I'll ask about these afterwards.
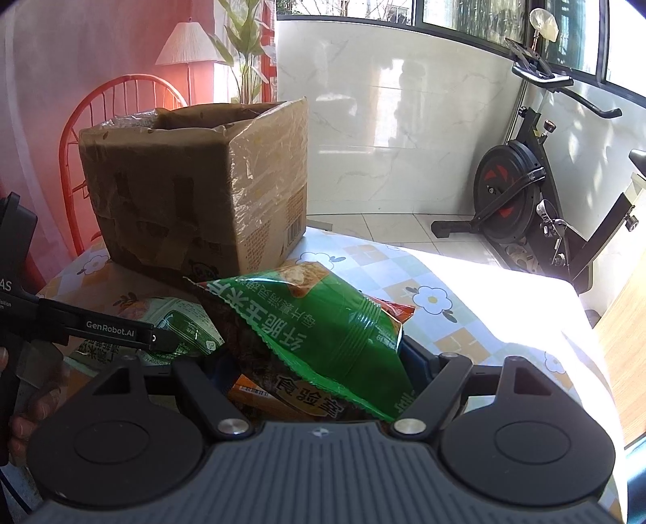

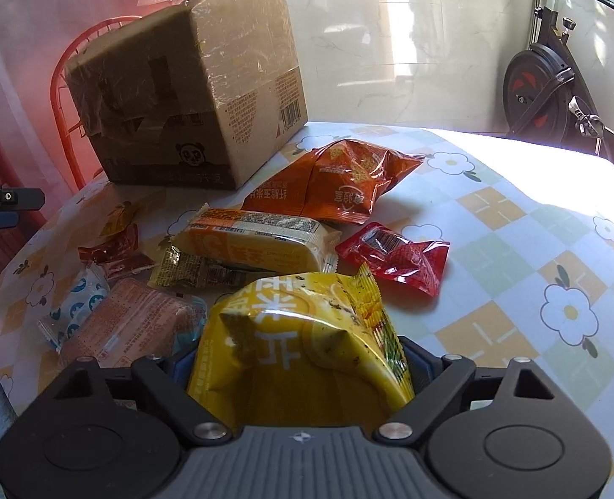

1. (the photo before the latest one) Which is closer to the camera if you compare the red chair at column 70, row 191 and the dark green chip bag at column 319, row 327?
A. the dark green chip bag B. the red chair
A
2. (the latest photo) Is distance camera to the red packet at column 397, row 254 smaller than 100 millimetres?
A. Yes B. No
B
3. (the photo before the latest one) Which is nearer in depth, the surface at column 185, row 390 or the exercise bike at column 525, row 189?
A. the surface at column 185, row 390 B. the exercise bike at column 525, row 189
A
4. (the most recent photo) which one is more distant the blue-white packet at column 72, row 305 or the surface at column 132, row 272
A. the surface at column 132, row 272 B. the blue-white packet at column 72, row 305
A
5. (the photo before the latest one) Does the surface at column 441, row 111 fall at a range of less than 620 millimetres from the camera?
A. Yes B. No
B
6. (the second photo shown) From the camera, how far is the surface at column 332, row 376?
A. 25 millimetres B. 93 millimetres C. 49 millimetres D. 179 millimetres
B
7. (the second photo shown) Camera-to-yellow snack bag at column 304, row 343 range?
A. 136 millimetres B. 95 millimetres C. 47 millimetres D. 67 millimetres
B
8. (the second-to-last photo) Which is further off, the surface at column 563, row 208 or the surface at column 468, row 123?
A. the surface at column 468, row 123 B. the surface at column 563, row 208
A
